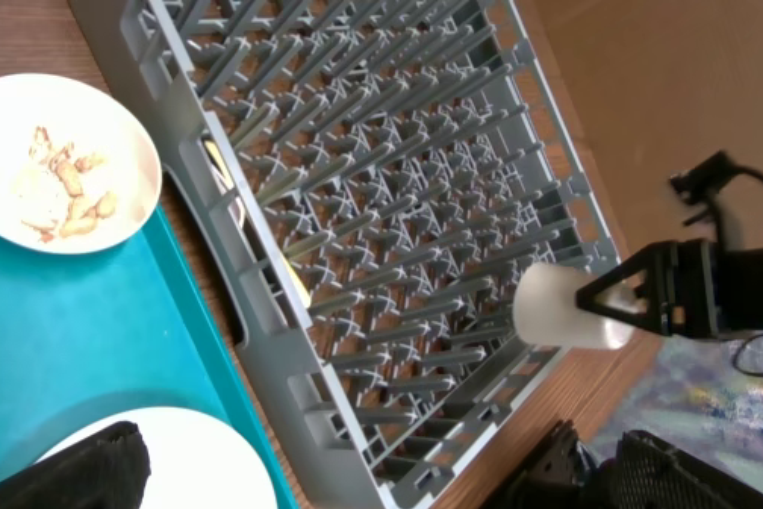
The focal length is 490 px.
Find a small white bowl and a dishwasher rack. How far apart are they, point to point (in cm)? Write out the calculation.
Small white bowl: pixel (18, 103), depth ≈ 32.0 cm
Dishwasher rack: pixel (401, 165), depth ≈ 56.2 cm
Difference in the image plane ≈ 26.2 cm
Depth difference = 56.2 - 32.0 = 24.2 cm
Total distance = √(difference in the image plane² + depth difference²) = √(26.2² + 24.2²) = 35.7 cm
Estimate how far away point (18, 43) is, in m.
0.357
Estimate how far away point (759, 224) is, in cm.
77.1
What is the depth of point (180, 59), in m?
0.321
